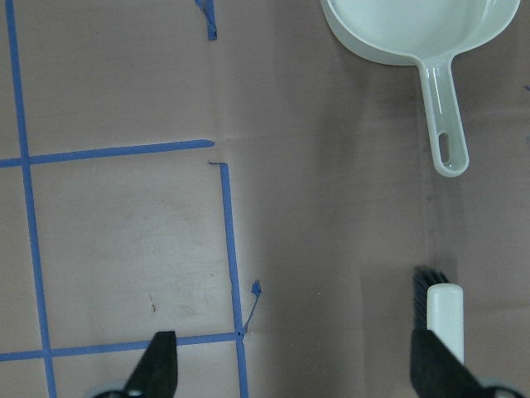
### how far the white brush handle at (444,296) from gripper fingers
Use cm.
The gap between the jaw tips and the white brush handle at (444,296) is about 30.9 cm.

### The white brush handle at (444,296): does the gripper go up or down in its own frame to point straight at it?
In the gripper frame, the vertical direction toward the white brush handle at (444,296) is down.

